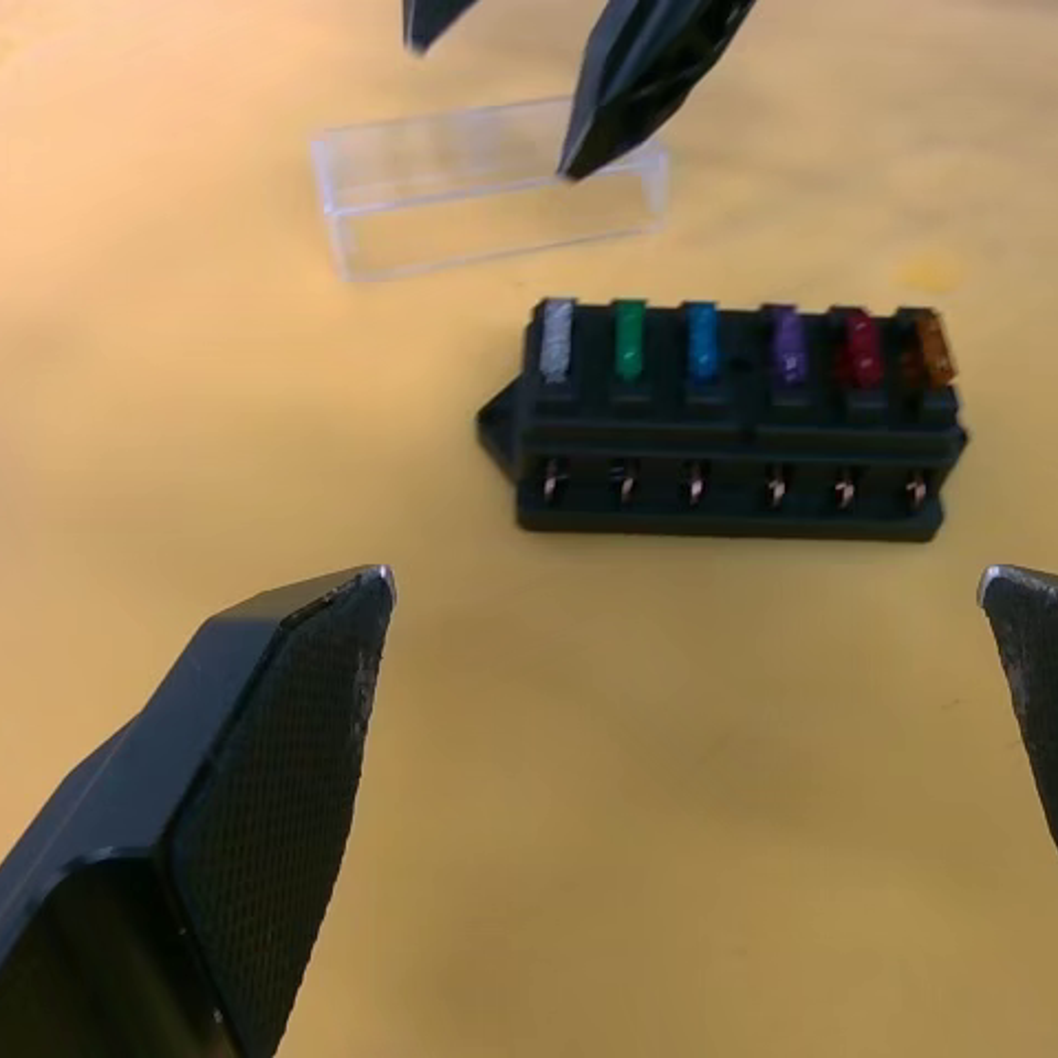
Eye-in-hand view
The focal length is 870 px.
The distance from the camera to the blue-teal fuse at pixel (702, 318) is 194mm.
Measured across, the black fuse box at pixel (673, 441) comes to 51mm.
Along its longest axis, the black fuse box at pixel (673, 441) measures 110mm.
